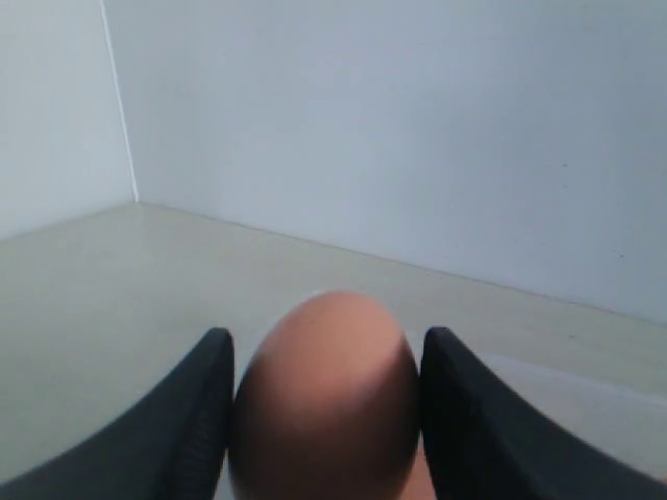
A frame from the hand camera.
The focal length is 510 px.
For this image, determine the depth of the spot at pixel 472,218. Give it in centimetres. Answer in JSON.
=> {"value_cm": 46.2}
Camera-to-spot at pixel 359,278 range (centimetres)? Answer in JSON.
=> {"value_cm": 49.1}
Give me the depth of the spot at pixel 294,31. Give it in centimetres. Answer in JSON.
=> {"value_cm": 51.6}
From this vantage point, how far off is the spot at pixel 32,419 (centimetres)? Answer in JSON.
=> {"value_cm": 32.4}
